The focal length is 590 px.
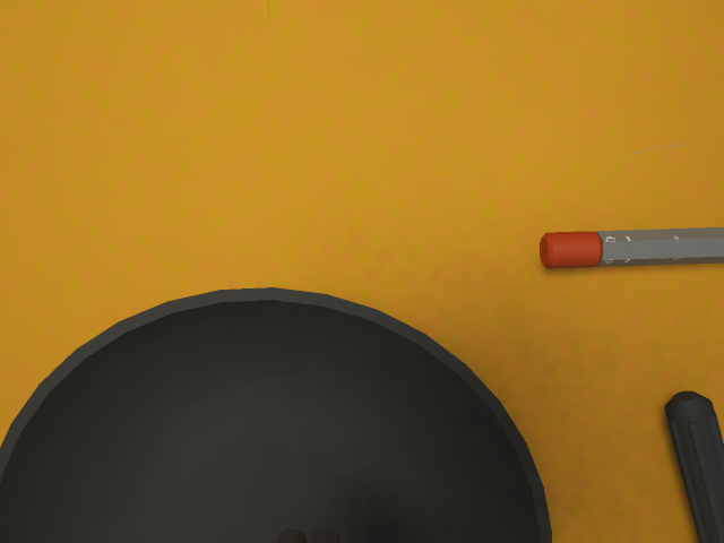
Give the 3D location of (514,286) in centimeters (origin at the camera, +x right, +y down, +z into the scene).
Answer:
(4.4, 0.4, 17.0)

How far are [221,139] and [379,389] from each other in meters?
0.082

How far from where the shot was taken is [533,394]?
0.574 ft

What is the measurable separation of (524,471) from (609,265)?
61 mm

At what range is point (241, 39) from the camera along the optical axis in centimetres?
15.9

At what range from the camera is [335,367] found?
6.47 inches

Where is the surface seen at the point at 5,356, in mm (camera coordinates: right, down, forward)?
(-104, 25, 172)

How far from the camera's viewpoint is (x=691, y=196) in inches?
6.55

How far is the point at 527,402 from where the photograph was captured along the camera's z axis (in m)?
0.175

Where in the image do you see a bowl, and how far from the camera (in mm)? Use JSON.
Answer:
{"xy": [266, 433], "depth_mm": 172}

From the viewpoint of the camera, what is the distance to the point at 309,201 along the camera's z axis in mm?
166

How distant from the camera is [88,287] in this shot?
169mm

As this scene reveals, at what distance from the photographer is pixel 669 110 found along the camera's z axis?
0.163m

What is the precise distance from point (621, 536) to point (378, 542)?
0.075m
